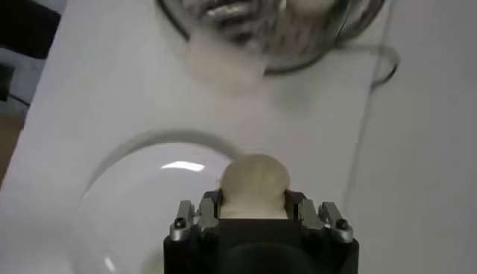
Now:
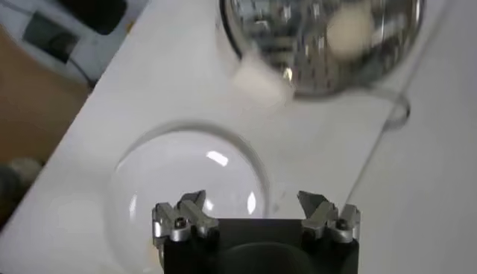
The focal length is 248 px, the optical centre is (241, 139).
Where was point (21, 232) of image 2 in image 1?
out of view
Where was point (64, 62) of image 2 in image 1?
[4, 100]
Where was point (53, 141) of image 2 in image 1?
hidden
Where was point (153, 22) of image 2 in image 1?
[79, 23]
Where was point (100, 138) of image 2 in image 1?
[52, 178]
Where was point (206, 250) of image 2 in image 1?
on the gripper
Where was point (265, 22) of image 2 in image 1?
out of view
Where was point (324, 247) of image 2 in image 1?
on the gripper
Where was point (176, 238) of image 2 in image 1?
on the gripper
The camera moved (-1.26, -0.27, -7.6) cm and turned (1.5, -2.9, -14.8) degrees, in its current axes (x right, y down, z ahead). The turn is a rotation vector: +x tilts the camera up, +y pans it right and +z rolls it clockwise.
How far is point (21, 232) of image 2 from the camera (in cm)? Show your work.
In image 1: out of view, so can't triangulate
Depth by eye: about 44.5 cm
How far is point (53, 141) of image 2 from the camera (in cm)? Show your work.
In image 1: hidden, so can't triangulate
Depth by eye: about 113.6 cm
